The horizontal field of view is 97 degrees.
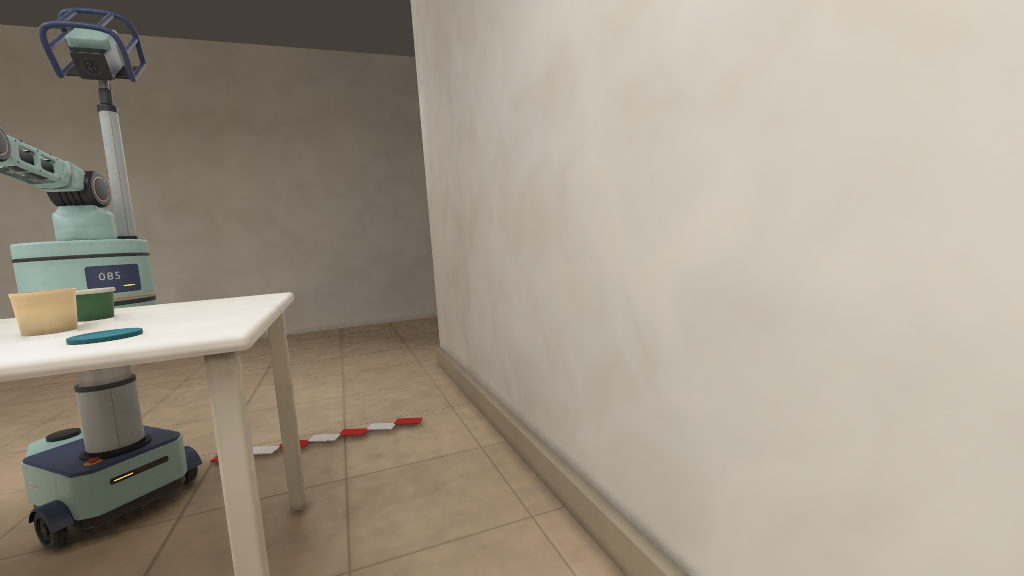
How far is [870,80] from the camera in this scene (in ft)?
1.89

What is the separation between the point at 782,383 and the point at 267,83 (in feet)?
18.35

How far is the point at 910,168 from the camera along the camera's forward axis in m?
0.55

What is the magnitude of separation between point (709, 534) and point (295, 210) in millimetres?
5121

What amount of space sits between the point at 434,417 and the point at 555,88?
1689mm

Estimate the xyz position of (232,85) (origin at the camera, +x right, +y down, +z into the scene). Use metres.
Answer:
(-2.904, -2.104, 4.700)

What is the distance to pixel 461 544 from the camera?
4.385ft

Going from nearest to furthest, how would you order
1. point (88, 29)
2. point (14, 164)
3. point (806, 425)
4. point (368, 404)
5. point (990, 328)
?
1. point (990, 328)
2. point (806, 425)
3. point (14, 164)
4. point (88, 29)
5. point (368, 404)

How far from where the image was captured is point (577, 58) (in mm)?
1219

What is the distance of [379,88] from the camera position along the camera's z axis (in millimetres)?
5215

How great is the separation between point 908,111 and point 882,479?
475mm

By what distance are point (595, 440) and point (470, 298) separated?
1.30 meters

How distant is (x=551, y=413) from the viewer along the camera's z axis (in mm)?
1617

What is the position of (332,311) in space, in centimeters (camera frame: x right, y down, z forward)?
(-206.8, 27.1, 521.2)

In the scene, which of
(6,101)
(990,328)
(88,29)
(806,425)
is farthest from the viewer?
(6,101)

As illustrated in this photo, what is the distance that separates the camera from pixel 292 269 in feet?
16.50

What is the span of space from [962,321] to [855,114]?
0.28m

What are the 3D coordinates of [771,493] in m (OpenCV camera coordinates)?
(0.447, 0.354, 0.778)

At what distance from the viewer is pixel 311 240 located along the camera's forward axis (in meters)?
5.08

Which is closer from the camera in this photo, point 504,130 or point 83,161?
point 504,130

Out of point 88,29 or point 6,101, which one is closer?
point 88,29

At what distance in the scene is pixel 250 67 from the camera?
474.6 centimetres

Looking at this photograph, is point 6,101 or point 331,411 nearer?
point 331,411
